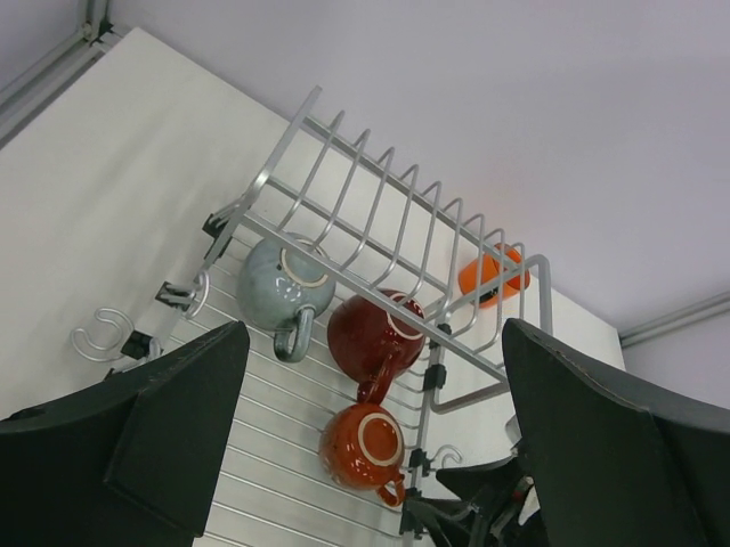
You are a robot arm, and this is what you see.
Prompt: Would you say the surface at (309, 326) or the surface at (475, 331) is farther from the camera?
Response: surface at (475, 331)

Prompt: I'd like the distance from the camera to the surface at (24, 309). In mm, please. Digits only.
Response: 399

Prompt: Work out how far the surface at (535, 190) is from the surface at (587, 209). In mm, please. Digits only.
Response: 103

Prompt: Any idea how far the surface at (710, 63) is from the surface at (475, 331), in mm? Digits only.
Response: 478

Prompt: Out of the surface at (99, 221) and the surface at (535, 190), which one is the farther away?
Response: surface at (535, 190)

